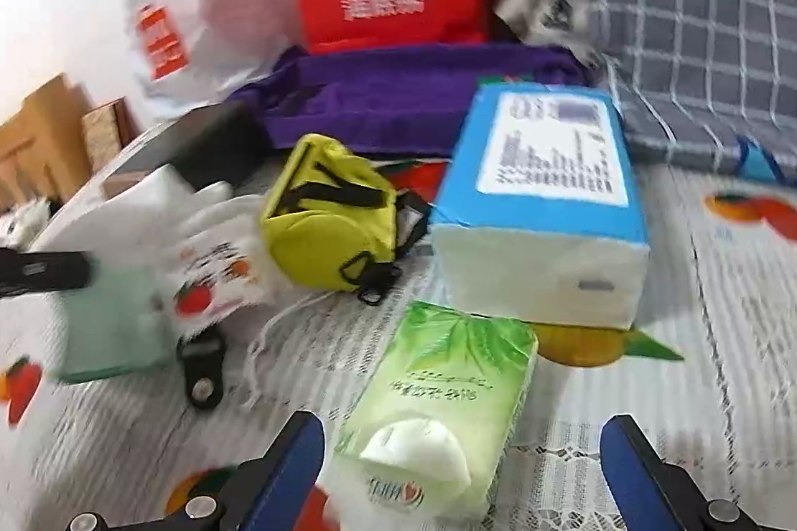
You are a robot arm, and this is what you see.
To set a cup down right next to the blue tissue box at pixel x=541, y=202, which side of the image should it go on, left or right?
right
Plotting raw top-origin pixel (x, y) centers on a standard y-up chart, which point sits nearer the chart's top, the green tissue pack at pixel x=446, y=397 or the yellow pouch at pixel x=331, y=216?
the green tissue pack
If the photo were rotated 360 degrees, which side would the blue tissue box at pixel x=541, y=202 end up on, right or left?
right
